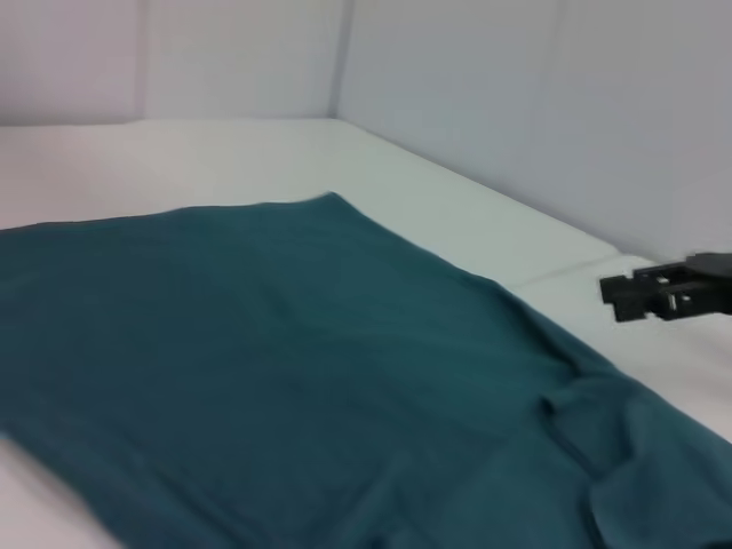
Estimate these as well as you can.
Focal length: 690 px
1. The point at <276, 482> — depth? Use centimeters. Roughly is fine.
40 centimeters
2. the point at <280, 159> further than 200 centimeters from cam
no
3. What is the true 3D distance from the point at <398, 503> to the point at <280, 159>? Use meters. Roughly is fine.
0.66 meters
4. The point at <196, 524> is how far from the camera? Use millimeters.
359 millimeters
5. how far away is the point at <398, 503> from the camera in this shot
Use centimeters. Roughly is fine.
39 centimeters
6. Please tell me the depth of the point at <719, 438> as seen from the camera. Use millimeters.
509 millimeters
